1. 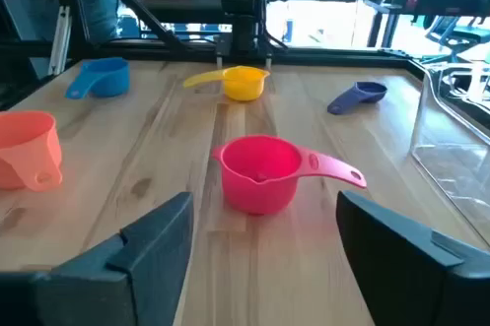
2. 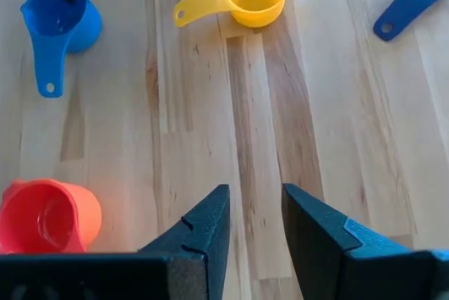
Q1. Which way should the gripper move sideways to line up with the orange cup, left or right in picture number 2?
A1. left

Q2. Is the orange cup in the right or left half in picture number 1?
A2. left

